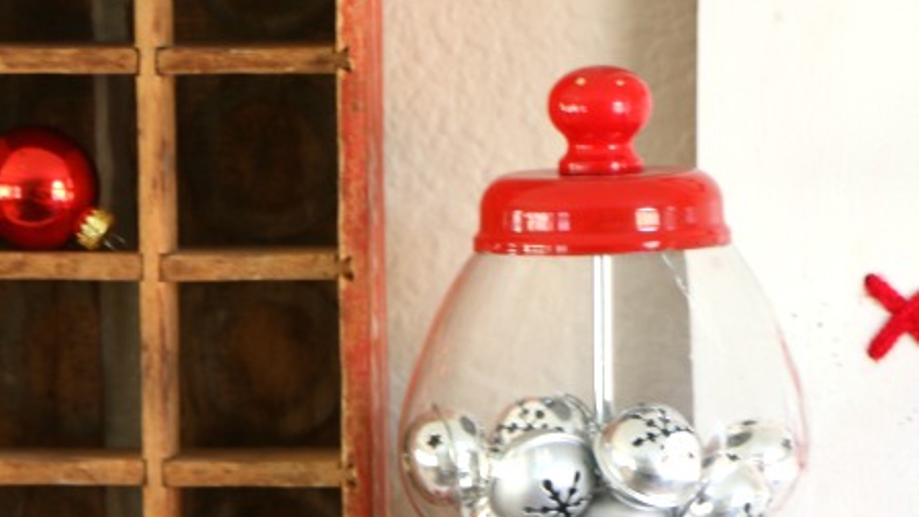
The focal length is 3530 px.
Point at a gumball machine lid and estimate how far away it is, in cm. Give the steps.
Pixel: (601, 182)
Opposite edges: (487, 191), (709, 176)
Span in pixels = sqrt((709 - 487)^2 + (191 - 176)^2) = 223 px
Real span ≈ 6.9 cm
Distance from the camera = focal length * real span / span in pixels = 3530 * 6.9 / 223 = 109.2 cm
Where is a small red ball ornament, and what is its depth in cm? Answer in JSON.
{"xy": [41, 191], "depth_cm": 114.5}
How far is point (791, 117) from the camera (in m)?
1.167
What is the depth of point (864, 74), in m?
1.164
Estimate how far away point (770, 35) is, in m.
1.165
